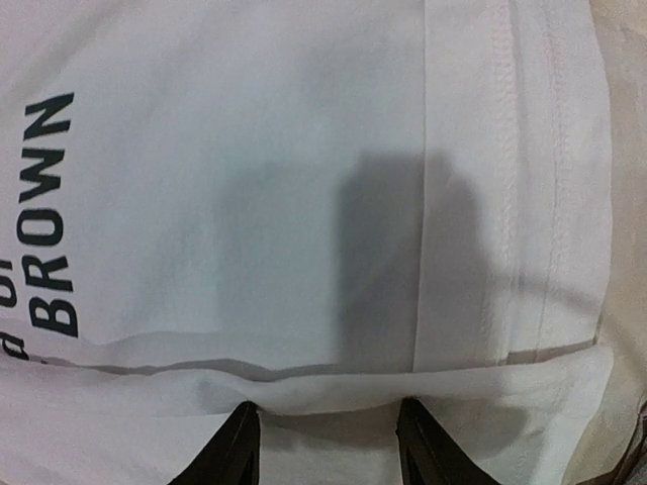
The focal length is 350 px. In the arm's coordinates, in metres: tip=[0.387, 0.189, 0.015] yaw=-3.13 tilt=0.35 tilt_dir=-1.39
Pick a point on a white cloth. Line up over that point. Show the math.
White cloth: pixel (218, 161)
Going straight down, the gripper lands at: (329, 418)
Offset right in the picture ≈ -0.027 m
Offset up in the picture ≈ 0.075 m
Picture right, in the arm's axes = (cos(yaw), sin(yaw)) = (cos(-3.13), sin(-3.13)) = (-1.000, -0.012)
Picture up, in the arm's axes = (-sin(yaw), cos(yaw)) = (0.012, -1.000)
Move = offset right * picture right + offset up * picture up = -0.027 * (-1.000, -0.012) + 0.075 * (0.012, -1.000) = (0.028, -0.075) m
Target = tip + move = (0.387, 0.189) + (0.028, -0.075) = (0.415, 0.114) m
Distance to move = sqrt(0.028^2 + (-0.075)^2) = 0.080 m
Already lined up (within 0.02 m)? 0.080 >= 0.02, so no
